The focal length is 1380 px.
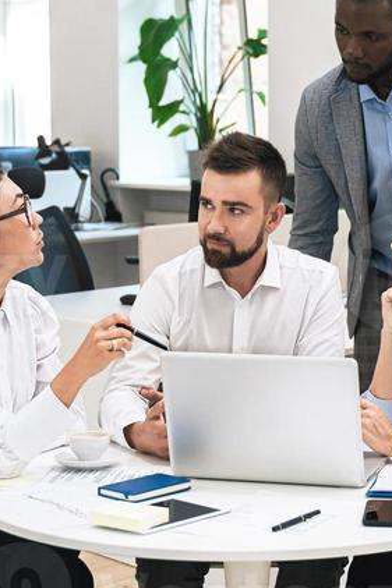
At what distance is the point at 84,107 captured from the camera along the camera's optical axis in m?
8.00

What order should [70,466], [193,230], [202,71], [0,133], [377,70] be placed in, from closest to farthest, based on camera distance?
[70,466] → [377,70] → [193,230] → [202,71] → [0,133]

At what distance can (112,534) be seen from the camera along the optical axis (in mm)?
2142

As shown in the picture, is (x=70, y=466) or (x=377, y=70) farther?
(x=377, y=70)

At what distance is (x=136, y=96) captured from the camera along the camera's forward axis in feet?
25.8

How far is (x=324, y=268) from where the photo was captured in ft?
9.56

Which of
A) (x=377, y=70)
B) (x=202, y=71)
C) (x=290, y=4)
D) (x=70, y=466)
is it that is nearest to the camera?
(x=70, y=466)

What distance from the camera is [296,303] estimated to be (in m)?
2.87

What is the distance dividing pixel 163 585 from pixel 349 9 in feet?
4.36

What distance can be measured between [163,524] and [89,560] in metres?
2.40

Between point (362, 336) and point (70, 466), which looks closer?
point (70, 466)

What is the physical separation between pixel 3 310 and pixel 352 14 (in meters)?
1.03

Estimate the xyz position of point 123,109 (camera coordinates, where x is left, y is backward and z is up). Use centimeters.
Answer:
(41, -780, 104)

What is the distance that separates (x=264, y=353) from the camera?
290 cm

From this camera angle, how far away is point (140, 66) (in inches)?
307

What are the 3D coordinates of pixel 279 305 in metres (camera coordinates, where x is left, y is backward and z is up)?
(-0.17, -2.86, -0.02)

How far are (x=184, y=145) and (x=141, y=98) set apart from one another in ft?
1.34

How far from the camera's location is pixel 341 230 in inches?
191

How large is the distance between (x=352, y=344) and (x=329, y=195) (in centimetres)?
41

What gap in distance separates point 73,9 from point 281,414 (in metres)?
6.03

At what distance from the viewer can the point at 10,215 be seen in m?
2.72

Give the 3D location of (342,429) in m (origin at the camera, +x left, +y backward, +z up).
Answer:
(-0.25, -2.30, -0.23)

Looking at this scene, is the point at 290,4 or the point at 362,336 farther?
the point at 290,4
